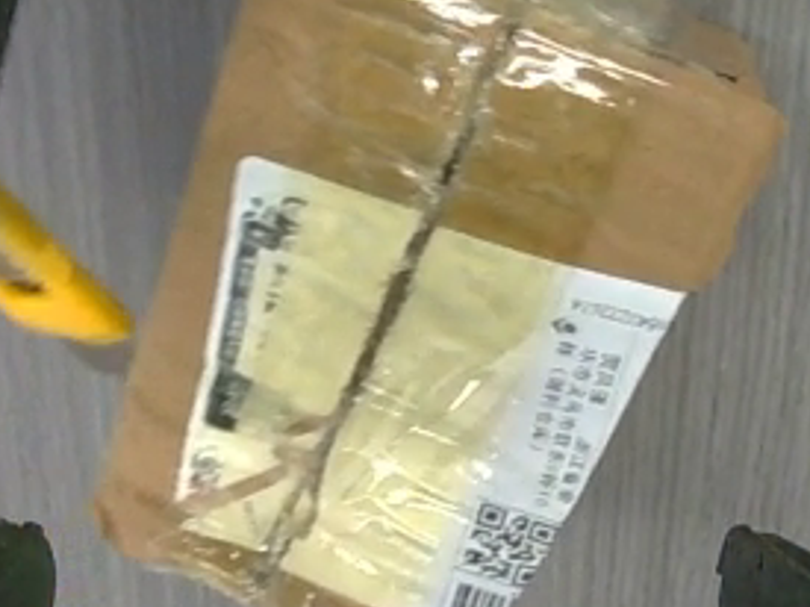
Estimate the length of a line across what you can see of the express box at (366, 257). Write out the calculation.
Real size ≈ 7.7 cm
Endpoints: (193, 167), (632, 396)
Size in pixels = √((632 - 193)² + (396 - 167)²) = 495 px
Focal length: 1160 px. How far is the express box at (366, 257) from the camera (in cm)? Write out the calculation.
Distance = focal length × real size / size in pixels = 1160 × 7.7 / 495 = 18.0 cm
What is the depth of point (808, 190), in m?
0.244
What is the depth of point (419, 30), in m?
0.165
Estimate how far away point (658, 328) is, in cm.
17.2
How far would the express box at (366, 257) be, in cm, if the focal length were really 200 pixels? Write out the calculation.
Distance = focal length × real size / size in pixels = 200 × 7.7 / 495 = 3.1 cm
